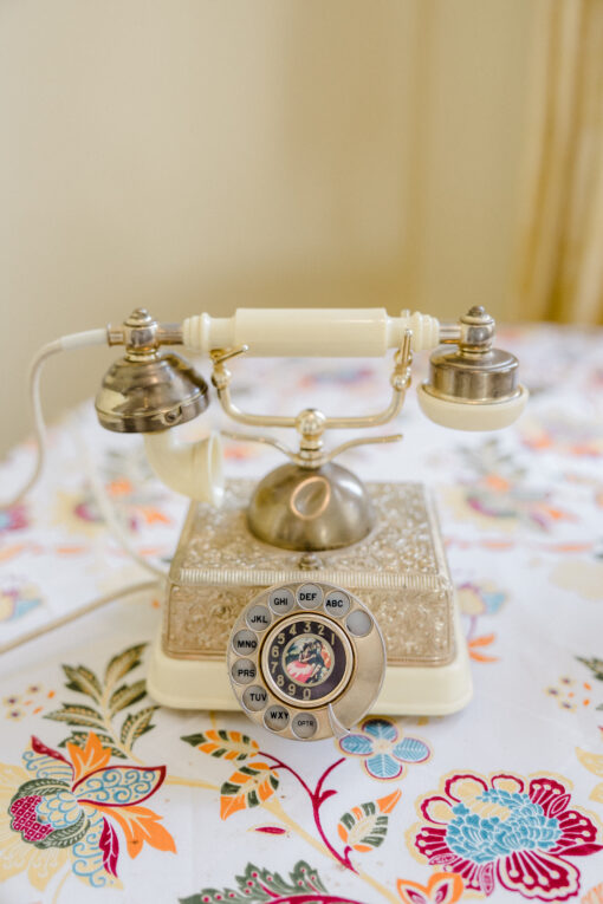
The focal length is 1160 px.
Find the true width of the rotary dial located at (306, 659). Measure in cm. Approximately 7.8 centimeters
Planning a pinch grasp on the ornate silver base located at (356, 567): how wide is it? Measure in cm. Approximately 14.8 centimeters
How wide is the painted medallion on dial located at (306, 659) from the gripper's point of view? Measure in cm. Approximately 4.1 centimeters
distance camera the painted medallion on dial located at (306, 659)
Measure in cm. Approximately 56.4 centimeters
